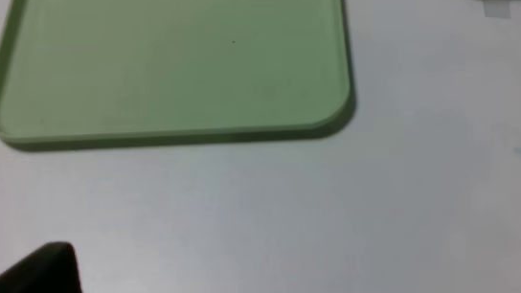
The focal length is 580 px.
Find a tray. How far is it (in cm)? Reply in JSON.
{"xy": [182, 21], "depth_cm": 47.6}
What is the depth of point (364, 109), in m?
0.427
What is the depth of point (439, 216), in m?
0.374
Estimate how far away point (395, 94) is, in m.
0.433
